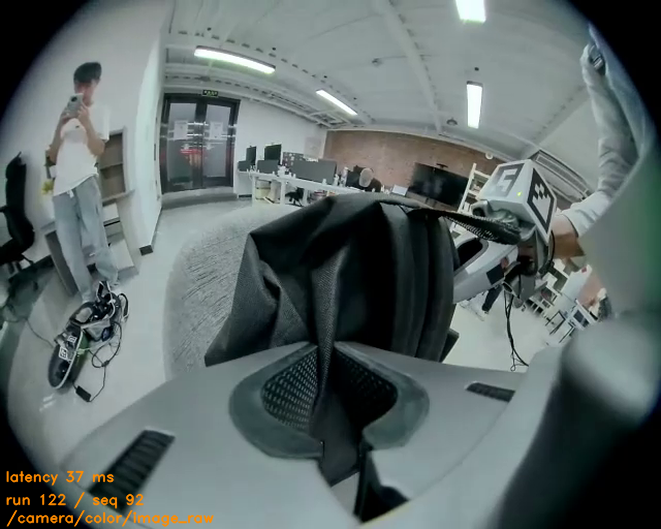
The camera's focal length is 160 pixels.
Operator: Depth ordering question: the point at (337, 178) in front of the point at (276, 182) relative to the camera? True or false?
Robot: true
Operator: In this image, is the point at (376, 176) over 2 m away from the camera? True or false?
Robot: true
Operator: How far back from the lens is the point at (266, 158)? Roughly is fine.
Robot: Roughly 2.5 m.
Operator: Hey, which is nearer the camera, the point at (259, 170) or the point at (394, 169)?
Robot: Should be the point at (259, 170).
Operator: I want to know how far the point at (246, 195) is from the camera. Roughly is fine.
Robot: Roughly 3.9 m.
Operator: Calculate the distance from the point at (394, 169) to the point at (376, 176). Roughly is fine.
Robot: My estimate is 0.5 m.
